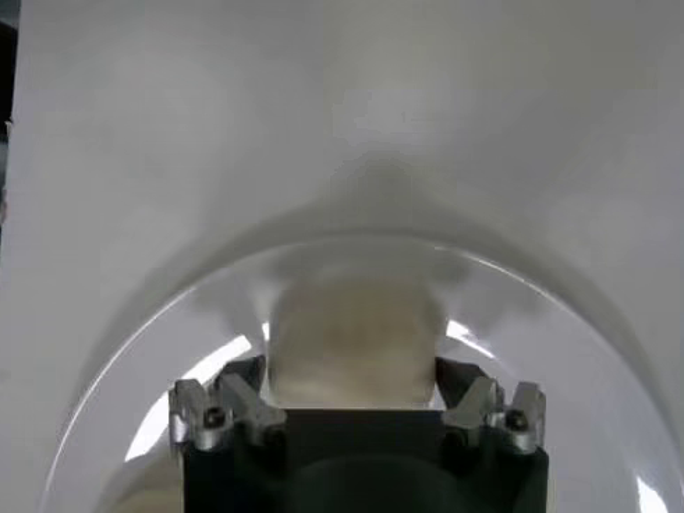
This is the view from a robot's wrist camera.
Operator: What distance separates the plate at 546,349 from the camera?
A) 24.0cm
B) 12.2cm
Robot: A)
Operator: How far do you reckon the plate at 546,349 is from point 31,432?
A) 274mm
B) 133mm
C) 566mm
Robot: A)
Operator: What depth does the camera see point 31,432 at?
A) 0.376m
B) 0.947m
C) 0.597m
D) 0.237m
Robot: D)
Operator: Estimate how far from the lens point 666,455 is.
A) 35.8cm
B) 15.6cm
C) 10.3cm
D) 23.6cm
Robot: D)
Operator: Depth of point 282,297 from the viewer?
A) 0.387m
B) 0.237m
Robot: B)
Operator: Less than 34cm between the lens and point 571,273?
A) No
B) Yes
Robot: B)
